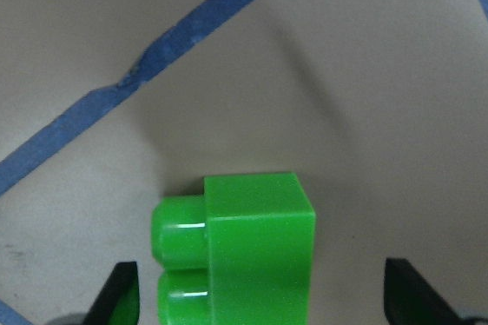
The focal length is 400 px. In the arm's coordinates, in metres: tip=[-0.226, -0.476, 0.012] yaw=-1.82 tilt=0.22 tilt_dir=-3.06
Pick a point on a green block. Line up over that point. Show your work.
Green block: at (236, 255)
Going straight down, the gripper lands at: (259, 271)
Gap right in the image ≈ -0.010 m
Gap up in the image ≈ 0.018 m
Image right, in the arm's axes = (cos(yaw), sin(yaw)) = (cos(-1.82), sin(-1.82)) = (-0.247, -0.969)
Image up, in the arm's axes = (-sin(yaw), cos(yaw)) = (0.969, -0.247)
Move = gap right × image right + gap up × image up = -0.010 × (-0.247, -0.969) + 0.018 × (0.969, -0.247) = (0.020, 0.005) m
Target = tip + move = (-0.226, -0.476) + (0.020, 0.005) = (-0.206, -0.471) m
Distance to move = √(0.020² + 0.005²) = 0.021 m
Lined up already (within 0.02 m)? 0.021 ≥ 0.02, so no
